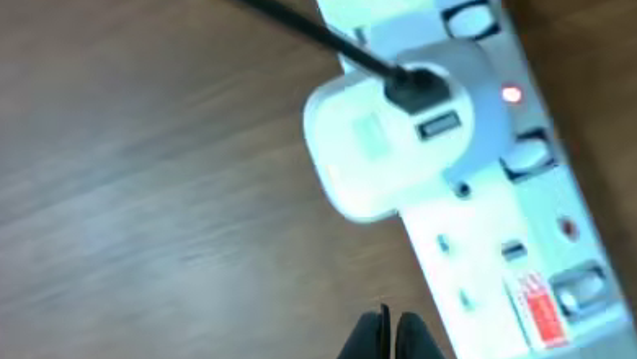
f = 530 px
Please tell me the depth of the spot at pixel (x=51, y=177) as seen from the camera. ~295 mm
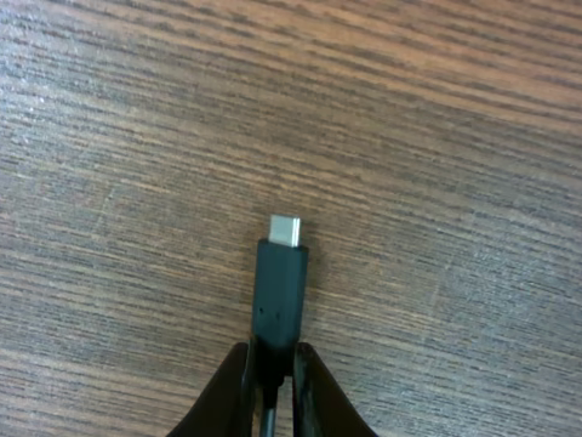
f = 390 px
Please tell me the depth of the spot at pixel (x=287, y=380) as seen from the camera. ~100 mm
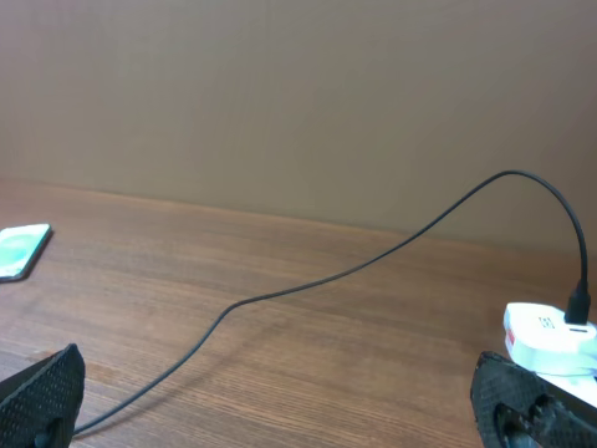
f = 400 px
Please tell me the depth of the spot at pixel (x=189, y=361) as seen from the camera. ~355 mm
